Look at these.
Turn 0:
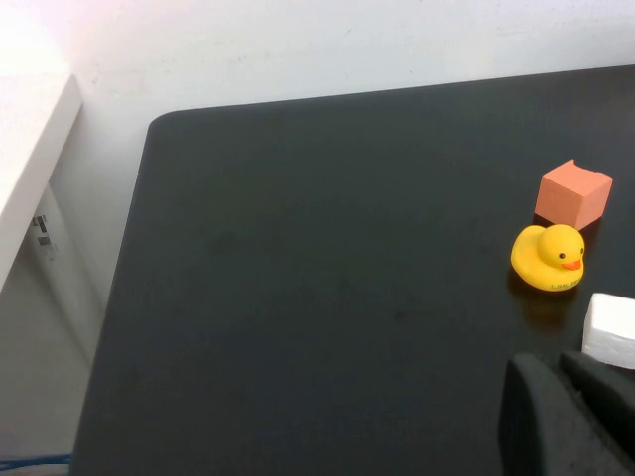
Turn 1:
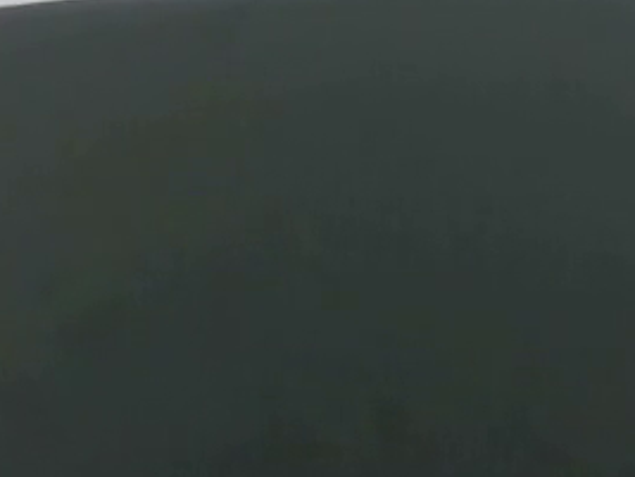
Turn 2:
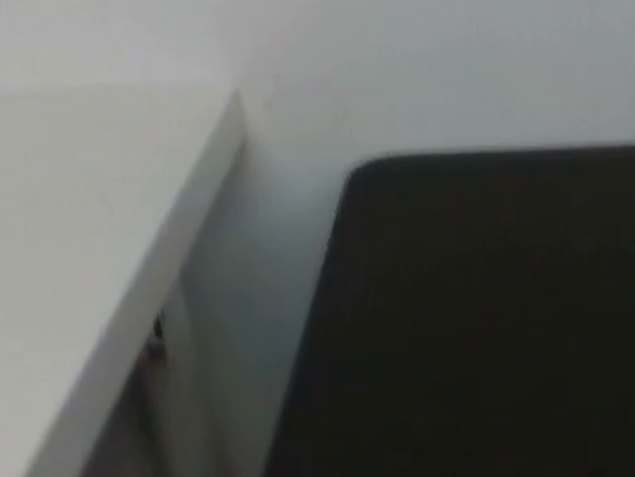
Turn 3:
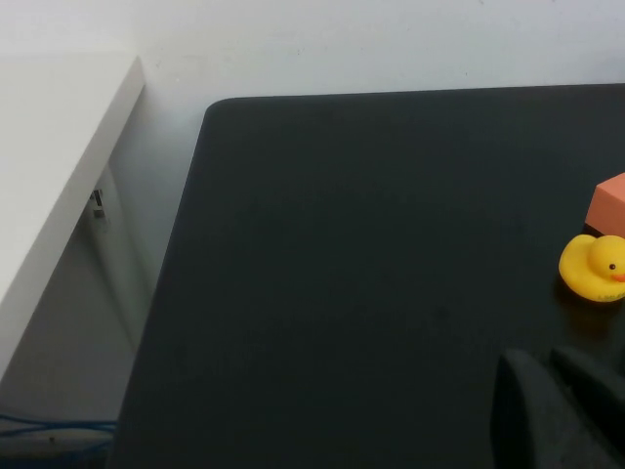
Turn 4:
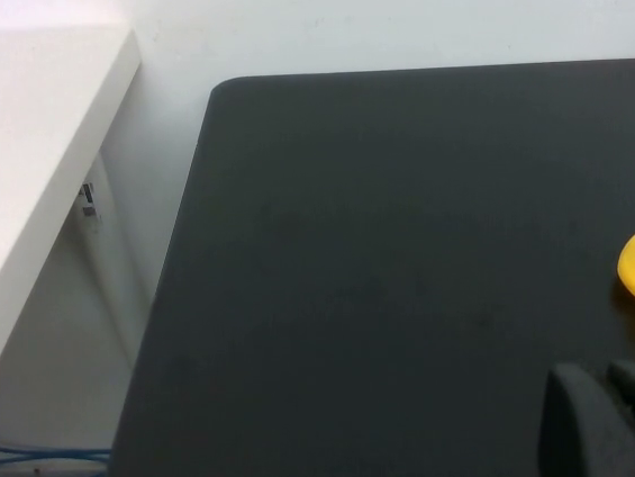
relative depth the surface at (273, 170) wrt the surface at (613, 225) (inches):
3.4
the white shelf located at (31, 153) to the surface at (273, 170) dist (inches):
7.4
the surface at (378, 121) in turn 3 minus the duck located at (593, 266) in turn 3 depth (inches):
9.0
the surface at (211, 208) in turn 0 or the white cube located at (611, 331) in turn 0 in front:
white cube located at (611, 331) in turn 0
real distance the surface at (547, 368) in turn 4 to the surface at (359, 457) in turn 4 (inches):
4.8
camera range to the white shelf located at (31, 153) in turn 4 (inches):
21.4
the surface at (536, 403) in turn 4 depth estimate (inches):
14.7
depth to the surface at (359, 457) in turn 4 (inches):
14.0
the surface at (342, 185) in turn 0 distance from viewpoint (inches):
22.1
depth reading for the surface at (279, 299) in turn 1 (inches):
20.1
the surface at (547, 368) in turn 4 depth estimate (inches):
15.4
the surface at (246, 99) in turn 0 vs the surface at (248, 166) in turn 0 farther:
surface at (246, 99) in turn 0
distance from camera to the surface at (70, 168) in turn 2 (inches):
28.4
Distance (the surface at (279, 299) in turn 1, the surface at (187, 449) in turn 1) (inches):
3.1
